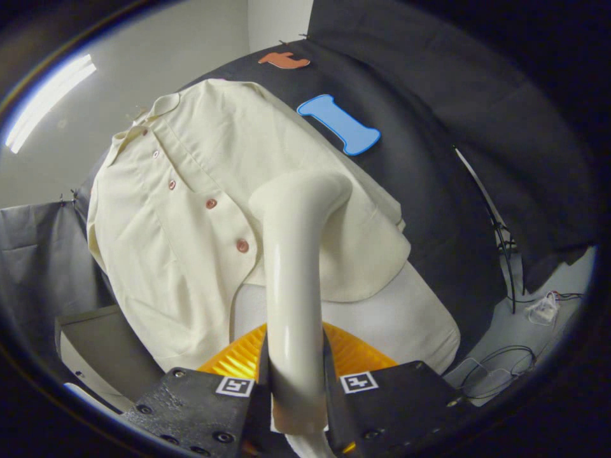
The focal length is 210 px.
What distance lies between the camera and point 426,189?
536mm

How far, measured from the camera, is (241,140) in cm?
24.9

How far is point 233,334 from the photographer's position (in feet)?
0.628

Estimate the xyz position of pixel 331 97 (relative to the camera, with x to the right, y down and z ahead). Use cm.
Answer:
(10.0, -54.6, 60.6)

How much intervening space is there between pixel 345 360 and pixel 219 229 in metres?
0.194

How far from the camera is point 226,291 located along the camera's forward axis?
202 millimetres

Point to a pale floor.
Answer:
(566, 279)

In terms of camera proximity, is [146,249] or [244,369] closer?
[244,369]

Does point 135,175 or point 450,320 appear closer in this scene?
point 450,320

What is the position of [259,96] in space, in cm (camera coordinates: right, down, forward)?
(-7.1, -24.9, 26.8)

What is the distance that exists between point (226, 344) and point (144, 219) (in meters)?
0.228

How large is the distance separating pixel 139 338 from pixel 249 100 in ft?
1.511

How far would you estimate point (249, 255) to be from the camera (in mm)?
208

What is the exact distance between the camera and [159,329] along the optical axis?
19.2 cm

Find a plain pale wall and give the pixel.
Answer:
(160, 56)

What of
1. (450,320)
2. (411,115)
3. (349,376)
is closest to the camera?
(349,376)

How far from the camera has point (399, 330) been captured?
166mm

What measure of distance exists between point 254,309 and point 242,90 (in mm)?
387

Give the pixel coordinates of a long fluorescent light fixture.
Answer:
(49, 101)

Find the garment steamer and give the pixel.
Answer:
(293,279)

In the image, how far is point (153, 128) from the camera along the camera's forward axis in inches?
10.97
